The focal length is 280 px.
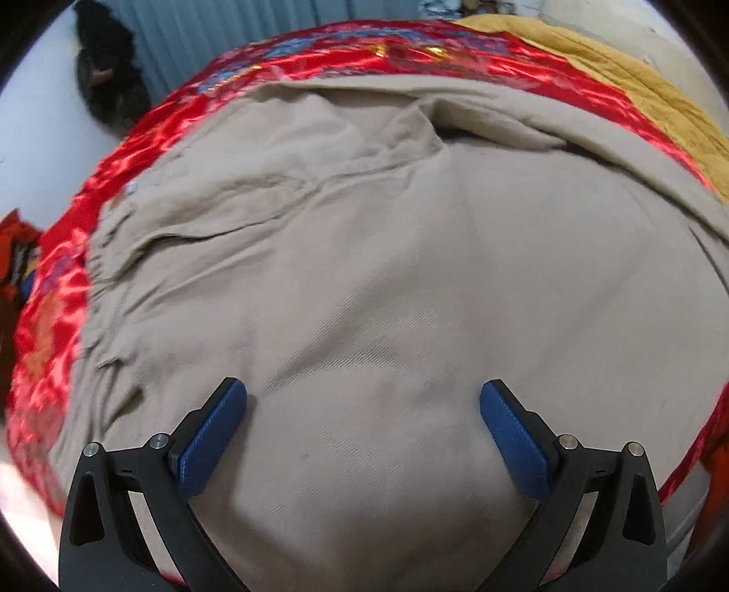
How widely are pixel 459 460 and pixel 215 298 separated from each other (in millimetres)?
128

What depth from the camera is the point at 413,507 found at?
0.242 feet

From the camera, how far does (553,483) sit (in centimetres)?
4.9

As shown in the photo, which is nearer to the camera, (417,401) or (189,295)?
(417,401)

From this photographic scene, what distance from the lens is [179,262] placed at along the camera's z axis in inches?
5.37

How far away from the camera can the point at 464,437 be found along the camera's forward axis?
88mm

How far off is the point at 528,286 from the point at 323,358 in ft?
0.333

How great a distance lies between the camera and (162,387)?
0.103 meters

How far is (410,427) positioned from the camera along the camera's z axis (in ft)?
0.293

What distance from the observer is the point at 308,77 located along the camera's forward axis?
303mm

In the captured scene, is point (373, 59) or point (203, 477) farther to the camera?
point (373, 59)

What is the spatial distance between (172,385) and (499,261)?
0.168 m

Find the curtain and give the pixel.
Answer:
(255, 27)

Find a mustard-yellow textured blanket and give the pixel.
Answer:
[638, 86]

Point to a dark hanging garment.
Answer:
(109, 82)

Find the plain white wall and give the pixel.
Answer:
(41, 150)

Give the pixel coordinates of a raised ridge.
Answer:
(492,122)

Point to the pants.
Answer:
[387,273]

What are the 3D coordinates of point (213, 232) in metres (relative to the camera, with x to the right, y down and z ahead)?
(-0.088, -0.040, 0.146)

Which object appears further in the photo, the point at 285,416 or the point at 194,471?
the point at 285,416

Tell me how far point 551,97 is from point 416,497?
534mm

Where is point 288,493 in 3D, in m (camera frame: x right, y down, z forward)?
(-0.026, 0.067, 0.078)

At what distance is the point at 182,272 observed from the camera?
131 mm
